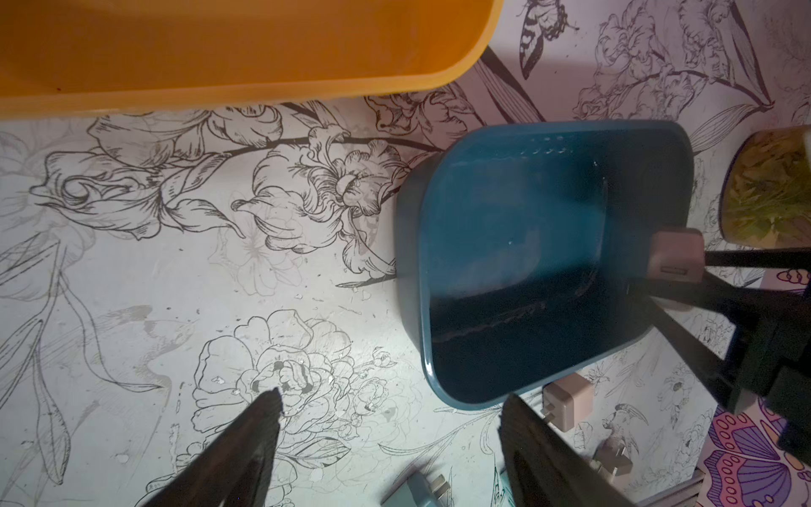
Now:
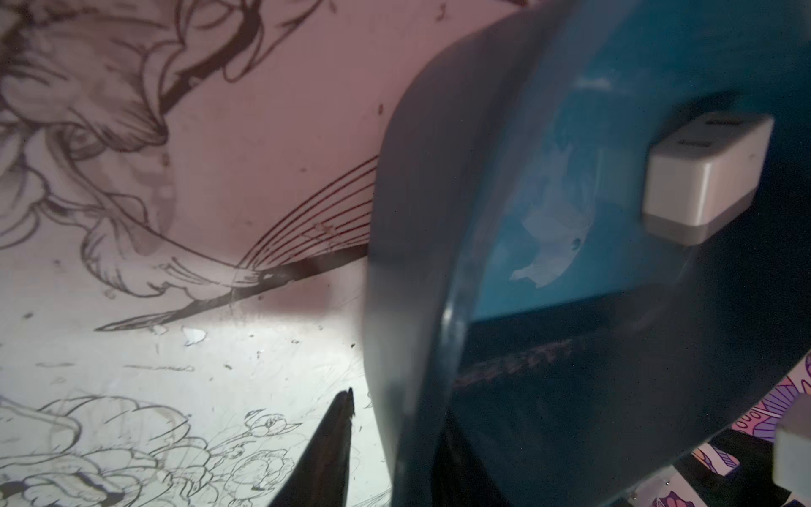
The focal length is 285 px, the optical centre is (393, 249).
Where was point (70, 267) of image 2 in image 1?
[338, 257]
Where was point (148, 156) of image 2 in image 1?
[372, 218]
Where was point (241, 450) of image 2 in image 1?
[366, 373]
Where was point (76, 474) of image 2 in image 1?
[301, 365]
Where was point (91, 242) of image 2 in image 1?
[347, 247]
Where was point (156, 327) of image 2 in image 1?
[354, 288]
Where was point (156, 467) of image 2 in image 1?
[330, 372]
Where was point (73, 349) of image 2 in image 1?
[325, 293]
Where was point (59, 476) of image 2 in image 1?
[295, 364]
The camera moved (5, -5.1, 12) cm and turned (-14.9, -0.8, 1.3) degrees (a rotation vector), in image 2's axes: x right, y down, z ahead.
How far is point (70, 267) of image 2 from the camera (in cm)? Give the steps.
Same point in image 1: (338, 257)
Lens distortion: small
Corrected for the turn = (338, 257) rotated by (14.9, 0.8, -1.3) degrees = (340, 183)
Parallax in x = 340 - 70 = 270 px
Pixels from centre = 340 - 393 = -53 px
Depth = (focal length × move right - pixels from centre × move ahead) / parallax = (285 × 5 - (-53) × 12) / 270 = (1425 - (-636)) / 270 = 2061 / 270 = 7.6 cm
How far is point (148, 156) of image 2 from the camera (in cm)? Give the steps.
Same point in image 1: (372, 218)
Lens distortion: small
Corrected for the turn = (372, 218) rotated by (14.9, 0.8, -1.3) degrees = (373, 140)
Parallax in x = 373 - 148 = 225 px
Pixels from centre = 373 - 393 = -20 px
Depth = (focal length × move right - pixels from centre × move ahead) / parallax = (285 × 5 - (-20) × 12) / 225 = (1425 - (-240)) / 225 = 1665 / 225 = 7.4 cm
